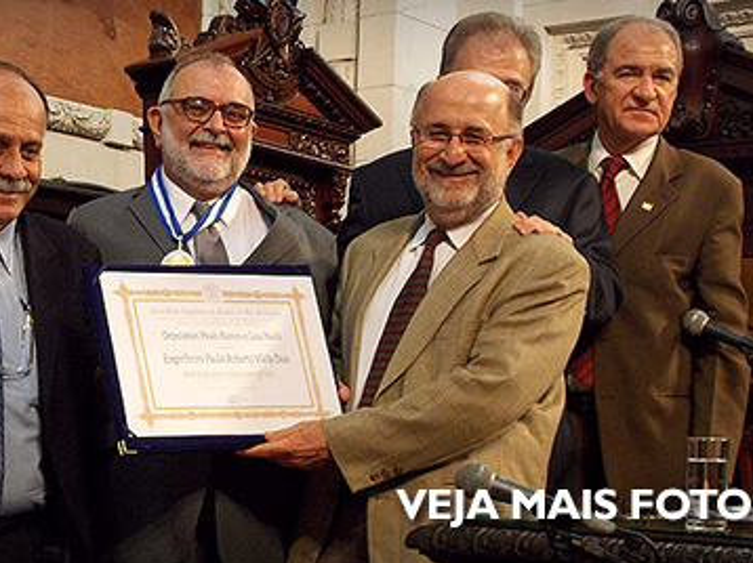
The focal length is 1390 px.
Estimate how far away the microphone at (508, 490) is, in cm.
222.1
